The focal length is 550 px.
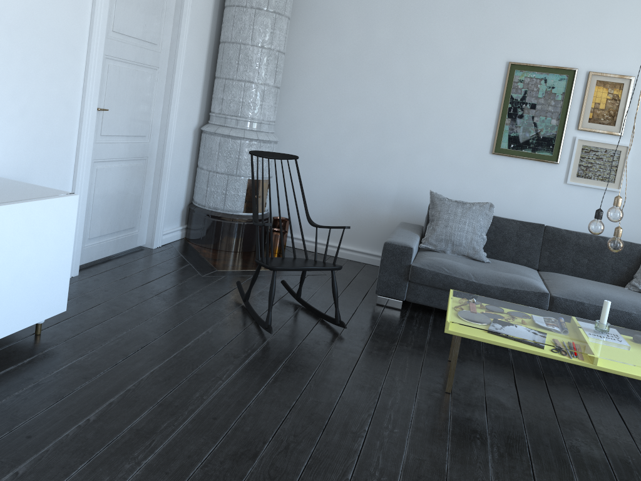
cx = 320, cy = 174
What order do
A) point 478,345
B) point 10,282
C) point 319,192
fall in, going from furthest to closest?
point 319,192
point 478,345
point 10,282

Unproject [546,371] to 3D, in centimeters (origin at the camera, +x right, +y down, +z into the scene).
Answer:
(136, 119, 333)

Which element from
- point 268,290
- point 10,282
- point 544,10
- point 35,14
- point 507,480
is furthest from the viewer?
point 544,10

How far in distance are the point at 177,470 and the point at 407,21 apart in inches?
163

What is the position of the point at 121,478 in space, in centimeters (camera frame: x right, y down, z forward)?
(-67, 103, 186)

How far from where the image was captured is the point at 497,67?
4843mm

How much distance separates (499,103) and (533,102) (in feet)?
0.93

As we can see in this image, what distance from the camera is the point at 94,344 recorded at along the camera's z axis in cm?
278

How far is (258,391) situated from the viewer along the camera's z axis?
8.45 feet

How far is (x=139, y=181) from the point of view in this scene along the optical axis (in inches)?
173

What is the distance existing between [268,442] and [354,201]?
3207mm

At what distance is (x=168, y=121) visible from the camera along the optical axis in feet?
14.8

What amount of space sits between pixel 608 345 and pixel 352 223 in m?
7.65

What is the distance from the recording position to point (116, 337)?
2.90 metres

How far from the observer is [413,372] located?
3037 mm

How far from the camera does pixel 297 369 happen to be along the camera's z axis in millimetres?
2853

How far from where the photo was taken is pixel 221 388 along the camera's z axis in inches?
100

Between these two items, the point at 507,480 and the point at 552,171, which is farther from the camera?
the point at 552,171

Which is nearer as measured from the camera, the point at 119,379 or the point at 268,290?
the point at 119,379

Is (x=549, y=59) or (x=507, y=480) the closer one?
(x=507, y=480)

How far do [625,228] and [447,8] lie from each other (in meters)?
2.43

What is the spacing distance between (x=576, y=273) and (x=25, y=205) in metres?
3.89

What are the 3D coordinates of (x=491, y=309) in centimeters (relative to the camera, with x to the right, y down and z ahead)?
(353, 278, 1136)
